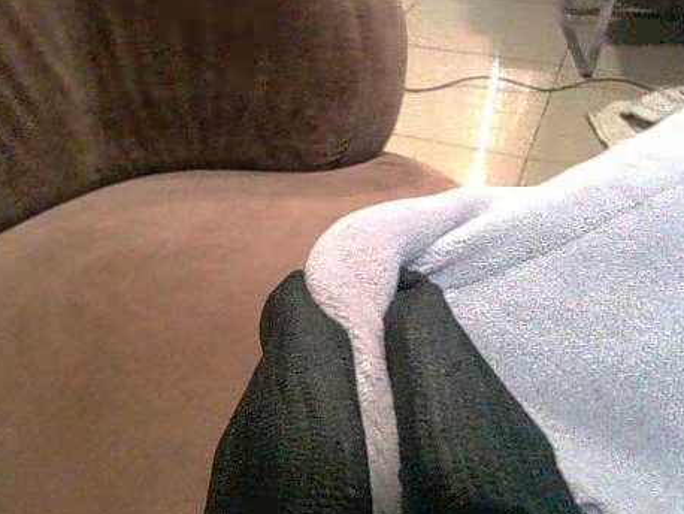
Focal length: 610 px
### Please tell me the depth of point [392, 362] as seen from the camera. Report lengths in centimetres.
Approx. 7.5cm.

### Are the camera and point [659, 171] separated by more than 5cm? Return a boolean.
True

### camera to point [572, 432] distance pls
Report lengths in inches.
Approx. 3.5in.

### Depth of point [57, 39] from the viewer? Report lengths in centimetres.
Approx. 57.7cm.

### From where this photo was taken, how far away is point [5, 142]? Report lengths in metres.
Approx. 0.571m.

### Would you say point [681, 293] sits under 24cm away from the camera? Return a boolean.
True

